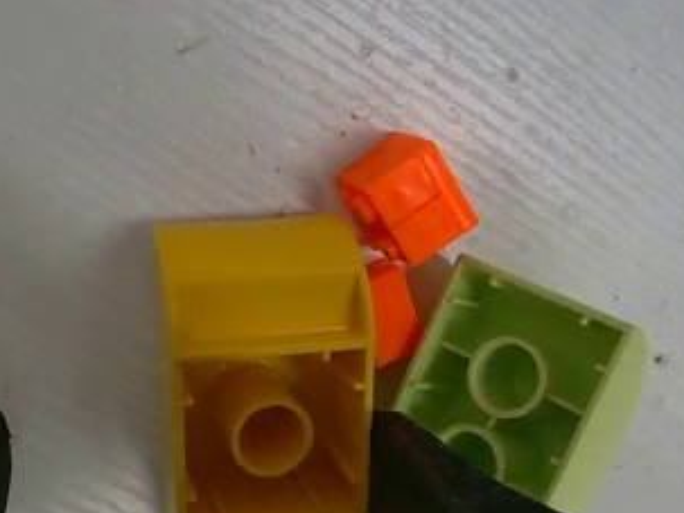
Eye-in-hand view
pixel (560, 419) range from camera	15.4cm
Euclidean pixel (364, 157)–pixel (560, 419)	5.5cm
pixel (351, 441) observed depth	14.0cm
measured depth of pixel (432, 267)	16.2cm
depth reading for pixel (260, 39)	14.3cm
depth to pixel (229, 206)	14.7cm
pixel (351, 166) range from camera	15.1cm
